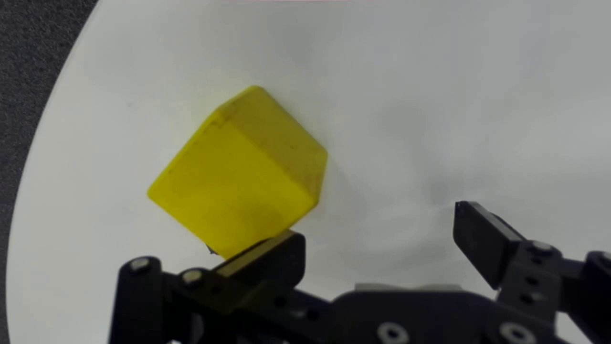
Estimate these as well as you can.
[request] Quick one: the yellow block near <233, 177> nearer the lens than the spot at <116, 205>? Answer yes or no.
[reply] yes
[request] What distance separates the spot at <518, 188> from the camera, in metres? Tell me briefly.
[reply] Roughly 0.157 metres.
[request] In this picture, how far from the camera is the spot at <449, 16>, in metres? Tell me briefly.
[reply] Roughly 0.132 metres from the viewpoint.
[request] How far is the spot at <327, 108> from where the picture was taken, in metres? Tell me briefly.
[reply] It's 0.154 metres away.
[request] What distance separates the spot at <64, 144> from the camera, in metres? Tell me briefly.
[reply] Looks like 0.184 metres.
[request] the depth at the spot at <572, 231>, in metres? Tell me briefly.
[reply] Maybe 0.162 metres.
